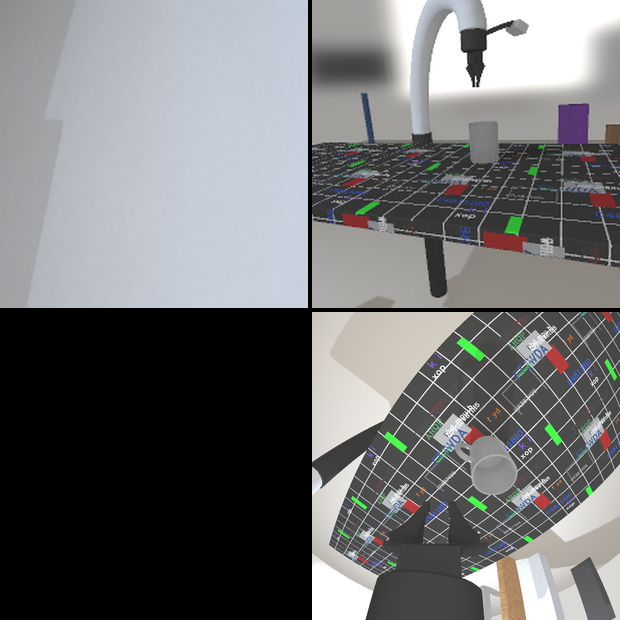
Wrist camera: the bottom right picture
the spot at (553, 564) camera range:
82.6 inches
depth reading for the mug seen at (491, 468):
14.6 inches
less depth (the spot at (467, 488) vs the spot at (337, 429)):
the spot at (467, 488)
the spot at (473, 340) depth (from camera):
10.1 inches
